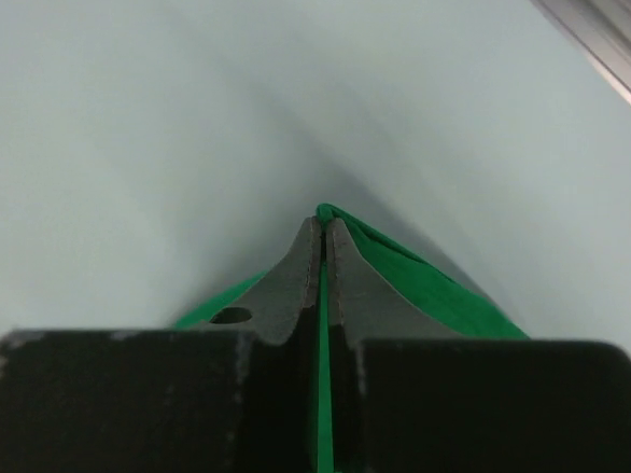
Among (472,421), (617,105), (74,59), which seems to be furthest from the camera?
(74,59)

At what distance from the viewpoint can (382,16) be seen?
0.873 ft

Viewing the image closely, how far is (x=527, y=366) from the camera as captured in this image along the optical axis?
0.034 metres

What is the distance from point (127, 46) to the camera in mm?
305

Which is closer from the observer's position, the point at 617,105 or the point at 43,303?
the point at 617,105

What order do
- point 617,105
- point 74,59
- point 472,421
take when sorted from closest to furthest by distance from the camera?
1. point 472,421
2. point 617,105
3. point 74,59

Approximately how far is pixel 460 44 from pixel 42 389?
0.279m

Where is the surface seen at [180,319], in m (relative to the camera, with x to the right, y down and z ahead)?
(-0.096, 0.059, 0.300)

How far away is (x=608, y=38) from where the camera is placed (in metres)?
0.226

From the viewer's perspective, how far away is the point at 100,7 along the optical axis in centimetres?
30.9

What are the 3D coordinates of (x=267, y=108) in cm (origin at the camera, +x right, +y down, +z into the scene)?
(-3.2, -8.6, 28.4)

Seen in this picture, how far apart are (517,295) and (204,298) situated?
0.679 ft

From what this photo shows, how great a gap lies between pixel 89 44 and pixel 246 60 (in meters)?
0.125

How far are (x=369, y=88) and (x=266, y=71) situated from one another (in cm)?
7.1

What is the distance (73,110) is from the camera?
1.039ft

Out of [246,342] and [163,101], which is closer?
[246,342]

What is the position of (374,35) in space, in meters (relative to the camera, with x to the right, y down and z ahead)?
(0.037, -0.128, 0.267)

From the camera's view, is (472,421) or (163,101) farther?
(163,101)

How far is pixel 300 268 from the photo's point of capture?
0.104 meters

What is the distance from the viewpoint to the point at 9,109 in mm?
329

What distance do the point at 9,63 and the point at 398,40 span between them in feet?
0.974

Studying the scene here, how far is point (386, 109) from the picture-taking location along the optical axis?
0.266 meters

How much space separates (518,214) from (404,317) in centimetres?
20.7
